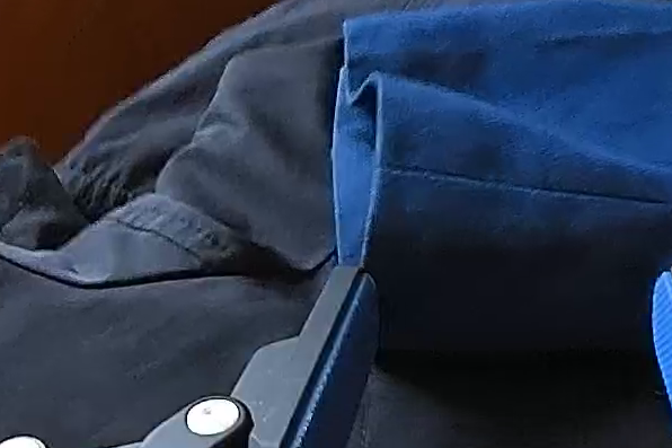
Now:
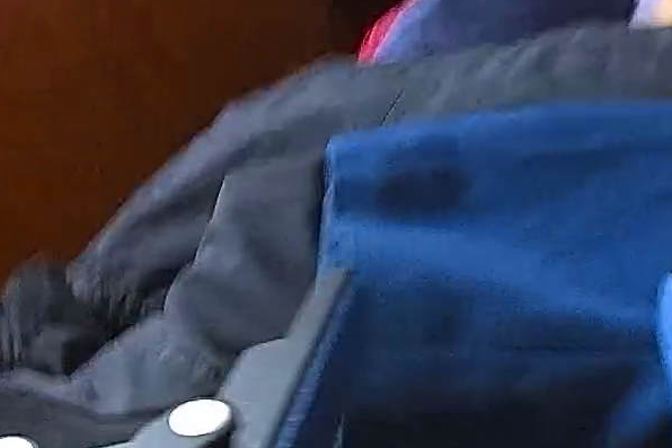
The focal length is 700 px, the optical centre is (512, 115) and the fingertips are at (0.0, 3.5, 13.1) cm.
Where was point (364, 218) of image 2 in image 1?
[387, 76]
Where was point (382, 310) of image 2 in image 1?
[415, 145]
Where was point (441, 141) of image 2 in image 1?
[463, 21]
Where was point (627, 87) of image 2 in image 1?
out of view
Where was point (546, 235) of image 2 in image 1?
[574, 114]
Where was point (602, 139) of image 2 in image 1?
[630, 28]
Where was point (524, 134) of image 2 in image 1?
[550, 20]
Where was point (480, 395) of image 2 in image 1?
[524, 235]
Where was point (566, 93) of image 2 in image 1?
out of view
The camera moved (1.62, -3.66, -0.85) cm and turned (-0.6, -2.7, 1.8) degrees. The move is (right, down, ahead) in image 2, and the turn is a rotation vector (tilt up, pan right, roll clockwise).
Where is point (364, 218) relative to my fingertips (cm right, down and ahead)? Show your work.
Same point in image 1: (387, 76)
Lens distortion: small
Without the rotation = (387, 76) rotated by (0.6, 2.7, -1.8) degrees = (419, 72)
Parallax in y = 72 - 218 = -146 px
Pixels from centre = 72 - 115 = -43 px
Depth = (focal length * move down - pixels from centre * move ahead) / parallax = (700 * (-3.66) - (-43) * (-0.85)) / (-146) = (-2562 - 36.55) / (-146) = -2598.55 / (-146) = 17.8 cm
Right of the camera = (x - centre x) * depth / focal length = (364 - 512) * 17.8 / 700 = -3.8 cm
Down from the camera = (y - centre y) * depth / focal length = (218 - 115) * 17.8 / 700 = 2.6 cm
From the fingertips = (right, down, depth) - fingertips = (-3.8, 2.6, 17.8) - (0.0, 3.5, 13.1) = (-3.8, -0.9, 4.7) cm
Between the fingers? no
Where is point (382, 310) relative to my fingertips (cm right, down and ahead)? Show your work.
Same point in image 1: (415, 145)
Lens distortion: small
Without the rotation = (415, 145) rotated by (0.6, 2.7, -1.8) degrees = (449, 140)
Parallax in y = 140 - 310 = -170 px
Pixels from centre = 140 - 115 = 25 px
Depth = (focal length * move down - pixels from centre * move ahead) / parallax = (700 * (-3.66) - 25 * (-0.85)) / (-170) = (-2562 - (-21.25)) / (-170) = -2540.75 / (-170) = 14.9 cm
Right of the camera: about -2.9 cm
Down from the camera: about 4.3 cm
From the fingertips = (right, down, depth) - fingertips = (-2.9, 4.3, 14.9) - (0.0, 3.5, 13.1) = (-2.9, 0.8, 1.8) cm
Between the fingers? no
